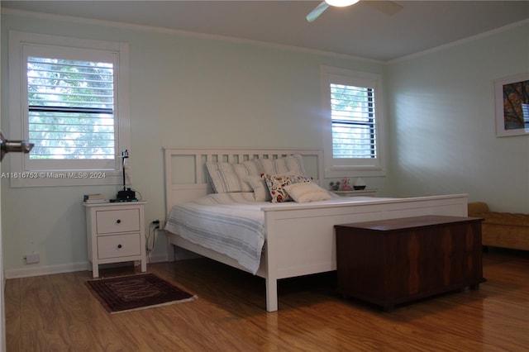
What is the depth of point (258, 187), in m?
4.29
